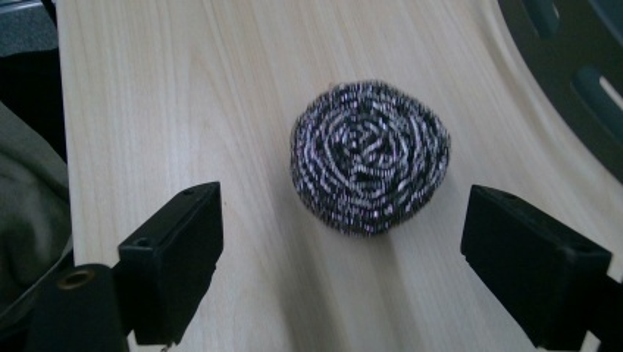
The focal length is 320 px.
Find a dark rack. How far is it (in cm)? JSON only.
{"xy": [581, 72], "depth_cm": 13.9}
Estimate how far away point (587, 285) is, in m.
0.06
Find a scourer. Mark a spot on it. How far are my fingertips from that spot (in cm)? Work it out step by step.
Where the fingertips would meet: at (336, 194), depth ≈ 11.2 cm
Scourer: at (371, 156), depth ≈ 11.0 cm
Forward = object depth − fingertip depth = 11.0 − 11.2 = -0.2 cm
Right of the fingertips ≈ 1.2 cm
Down from the fingertips ≈ -1.3 cm
Straight-line distance = √(forward² + right² + down²) = √((-0.2)² + 1.2² + (-1.3)²) = 1.8 cm
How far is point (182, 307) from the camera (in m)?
0.07
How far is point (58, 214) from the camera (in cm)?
24.6
